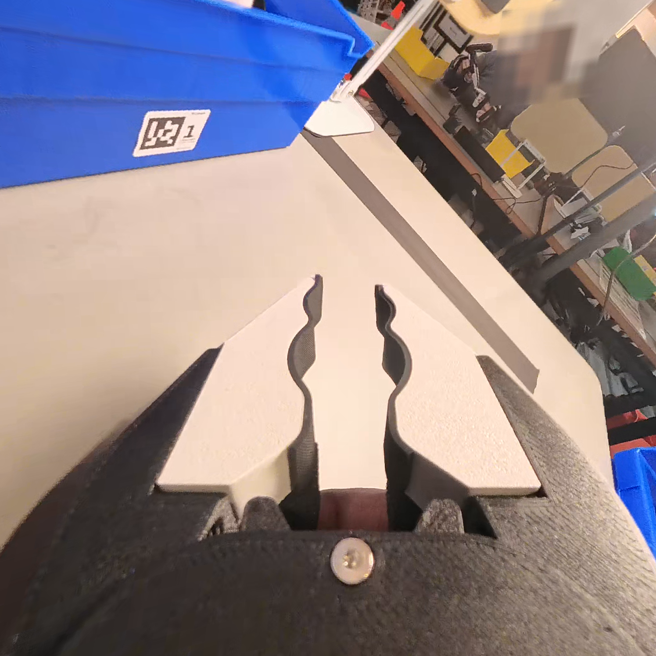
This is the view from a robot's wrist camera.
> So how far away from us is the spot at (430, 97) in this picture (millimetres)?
Maybe 1496 millimetres.
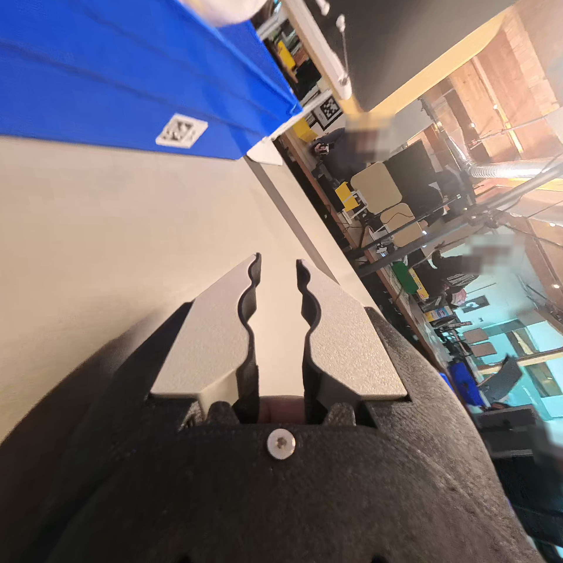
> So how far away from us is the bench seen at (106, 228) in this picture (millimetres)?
Maybe 141 millimetres.
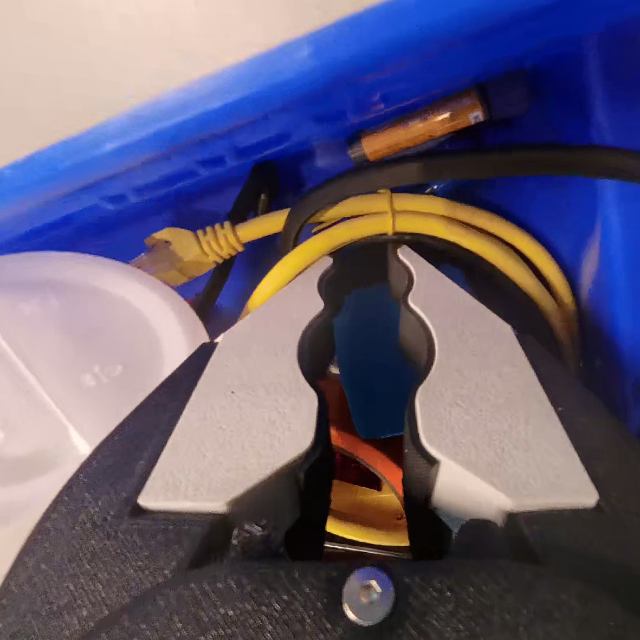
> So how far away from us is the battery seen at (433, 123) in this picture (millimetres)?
Maybe 107 millimetres.
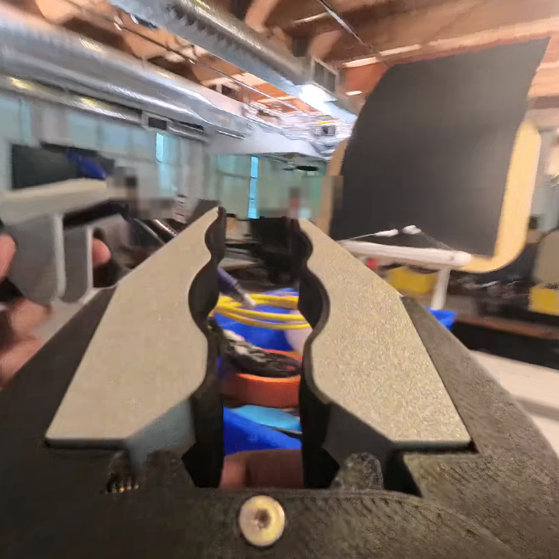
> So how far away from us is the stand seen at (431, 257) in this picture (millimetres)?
Maybe 602 millimetres.
